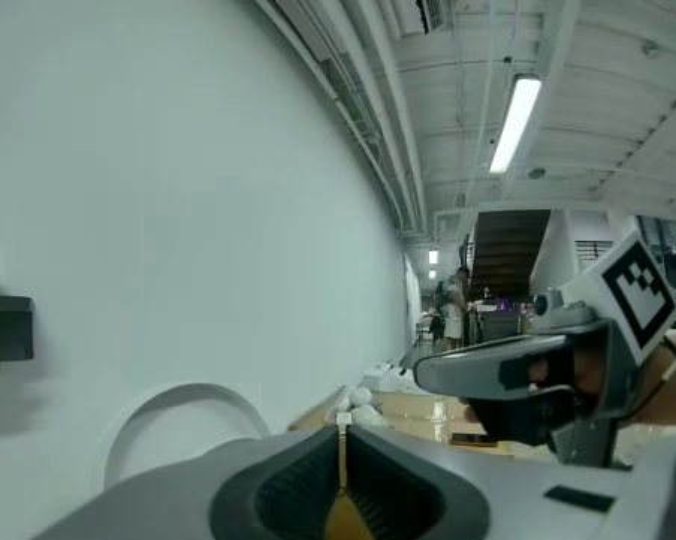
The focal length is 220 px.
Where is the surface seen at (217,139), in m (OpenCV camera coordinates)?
(-0.372, -0.423, 0.636)

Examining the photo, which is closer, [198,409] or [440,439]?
[198,409]

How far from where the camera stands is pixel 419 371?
0.382 feet

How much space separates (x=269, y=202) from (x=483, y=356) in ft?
2.883

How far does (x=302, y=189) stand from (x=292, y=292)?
0.523 m

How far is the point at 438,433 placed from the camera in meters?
0.644

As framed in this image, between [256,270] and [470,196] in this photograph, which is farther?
[470,196]

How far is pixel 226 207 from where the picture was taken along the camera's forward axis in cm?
65.6

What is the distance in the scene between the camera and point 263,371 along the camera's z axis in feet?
2.281

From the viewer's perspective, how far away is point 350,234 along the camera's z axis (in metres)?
1.657

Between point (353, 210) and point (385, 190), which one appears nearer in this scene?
point (353, 210)

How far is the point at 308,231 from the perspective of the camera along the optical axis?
1.107 metres

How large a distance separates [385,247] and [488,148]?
5.446ft

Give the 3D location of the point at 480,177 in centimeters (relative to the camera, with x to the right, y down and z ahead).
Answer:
(186.0, -128.9, 267.1)

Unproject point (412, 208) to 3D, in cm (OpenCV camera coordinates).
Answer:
(101.8, -87.1, 306.9)

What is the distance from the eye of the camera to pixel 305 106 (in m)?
1.215

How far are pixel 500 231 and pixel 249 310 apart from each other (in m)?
4.155

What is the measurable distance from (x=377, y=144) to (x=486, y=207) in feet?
6.871

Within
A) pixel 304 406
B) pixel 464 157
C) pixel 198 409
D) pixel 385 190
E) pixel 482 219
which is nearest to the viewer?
pixel 198 409

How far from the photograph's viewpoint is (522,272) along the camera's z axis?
3.730 m

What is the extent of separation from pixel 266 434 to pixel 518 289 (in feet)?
17.398

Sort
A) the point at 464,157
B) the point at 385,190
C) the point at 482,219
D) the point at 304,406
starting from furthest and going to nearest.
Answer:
the point at 482,219 → the point at 385,190 → the point at 464,157 → the point at 304,406

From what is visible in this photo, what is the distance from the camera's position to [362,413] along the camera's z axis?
2.427ft
